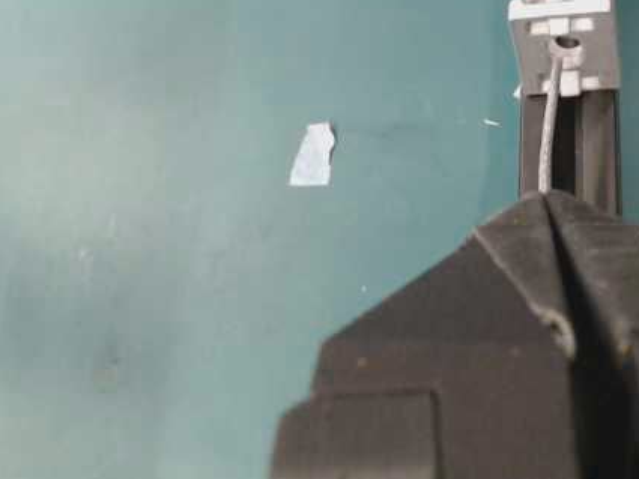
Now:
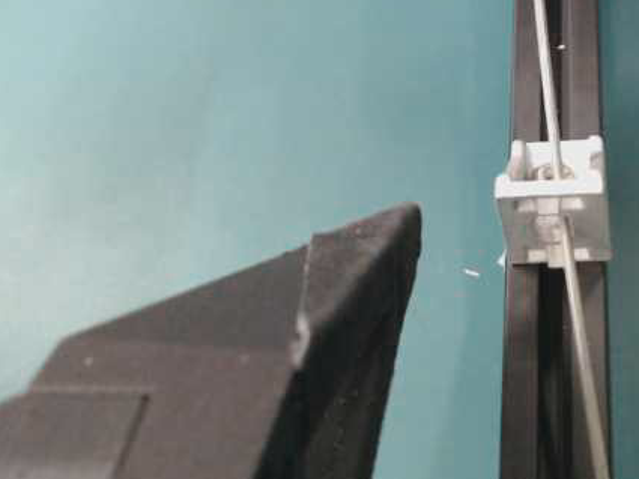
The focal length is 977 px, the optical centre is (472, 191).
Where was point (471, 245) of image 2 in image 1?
[490, 98]
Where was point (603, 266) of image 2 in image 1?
[614, 94]
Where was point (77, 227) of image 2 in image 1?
[116, 93]
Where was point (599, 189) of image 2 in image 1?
[607, 9]
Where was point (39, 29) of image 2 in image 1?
out of view
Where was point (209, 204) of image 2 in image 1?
[240, 69]
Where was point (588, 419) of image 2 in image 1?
hidden
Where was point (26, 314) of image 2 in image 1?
[71, 173]
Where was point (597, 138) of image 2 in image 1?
out of view
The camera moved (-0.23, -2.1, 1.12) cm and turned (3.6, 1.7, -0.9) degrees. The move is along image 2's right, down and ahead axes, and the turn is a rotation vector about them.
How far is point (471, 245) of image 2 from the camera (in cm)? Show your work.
In image 1: (490, 98)
Lens distortion: small
Without the rotation = (490, 98) rotated by (-3.6, -1.7, 0.9) degrees = (462, 160)
Shift in y = 160 - 245 = -85 px
Pixels from centre = 160 - 191 = -31 px
Depth = (focal length * move down - pixels from centre * move ahead) / shift = (977 * (-2.1) - (-31) * 1.12) / (-85) = (-2051.7 - (-34.72)) / (-85) = -2016.98 / (-85) = 23.7 cm
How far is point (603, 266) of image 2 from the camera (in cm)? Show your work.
In image 1: (614, 94)
Lens distortion: small
Without the rotation = (614, 94) rotated by (-3.6, -1.7, 0.9) degrees = (585, 158)
Shift in y = 158 - 266 = -108 px
Pixels from centre = 158 - 191 = -33 px
Depth = (focal length * move down - pixels from centre * move ahead) / shift = (977 * (-2.1) - (-33) * 1.12) / (-108) = (-2051.7 - (-36.96)) / (-108) = -2014.74 / (-108) = 18.7 cm
